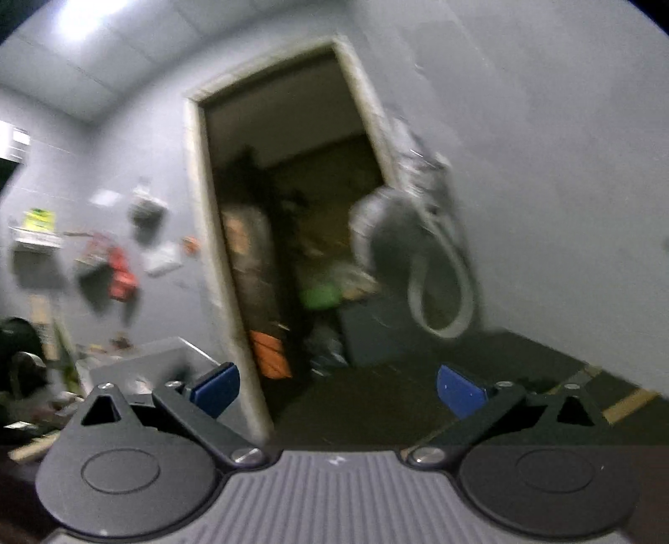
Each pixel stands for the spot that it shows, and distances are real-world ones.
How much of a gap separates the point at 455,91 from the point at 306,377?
171.0cm

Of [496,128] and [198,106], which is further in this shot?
[198,106]

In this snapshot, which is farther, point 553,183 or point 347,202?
point 347,202

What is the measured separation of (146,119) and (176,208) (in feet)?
1.991

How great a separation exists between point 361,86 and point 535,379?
1123 millimetres

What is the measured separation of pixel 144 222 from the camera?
114.8 cm

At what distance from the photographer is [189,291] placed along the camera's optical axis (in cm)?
111.1

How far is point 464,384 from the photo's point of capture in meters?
0.100

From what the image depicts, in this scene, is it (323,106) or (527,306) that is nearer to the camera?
(527,306)

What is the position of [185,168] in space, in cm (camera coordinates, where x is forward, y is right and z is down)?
(112.0, -64.8, -51.5)

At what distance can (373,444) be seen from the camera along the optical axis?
0.330 m

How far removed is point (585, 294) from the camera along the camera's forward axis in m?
0.303

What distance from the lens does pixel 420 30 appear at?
0.484 meters

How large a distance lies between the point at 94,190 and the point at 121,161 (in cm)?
24.5

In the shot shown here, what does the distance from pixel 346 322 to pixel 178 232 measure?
2.722 feet

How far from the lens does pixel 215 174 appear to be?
48.65 inches

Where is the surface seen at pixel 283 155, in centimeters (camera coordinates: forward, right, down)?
(232.9, -45.2, -110.3)

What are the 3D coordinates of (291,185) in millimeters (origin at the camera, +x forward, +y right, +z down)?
(2394, -382, -851)

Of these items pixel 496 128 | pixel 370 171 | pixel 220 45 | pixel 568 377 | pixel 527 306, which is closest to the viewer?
pixel 568 377

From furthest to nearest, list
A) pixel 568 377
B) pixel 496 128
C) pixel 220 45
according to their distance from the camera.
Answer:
pixel 220 45 > pixel 496 128 > pixel 568 377

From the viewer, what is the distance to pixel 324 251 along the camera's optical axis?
234.3cm

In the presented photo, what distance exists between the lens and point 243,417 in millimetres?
1070

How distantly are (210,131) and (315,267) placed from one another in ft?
4.373
